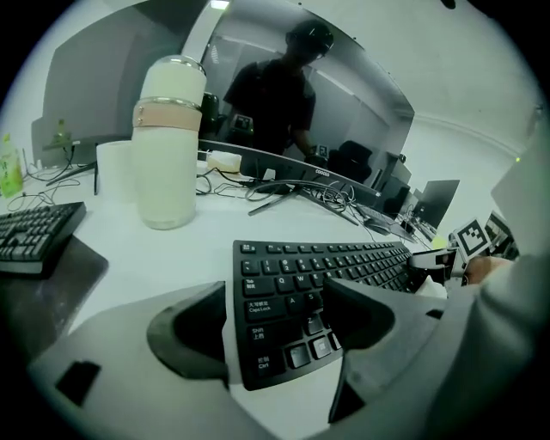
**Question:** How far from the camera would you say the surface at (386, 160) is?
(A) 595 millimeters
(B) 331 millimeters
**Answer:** (B) 331 millimeters

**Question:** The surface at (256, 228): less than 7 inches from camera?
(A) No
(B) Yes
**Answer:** (A) No

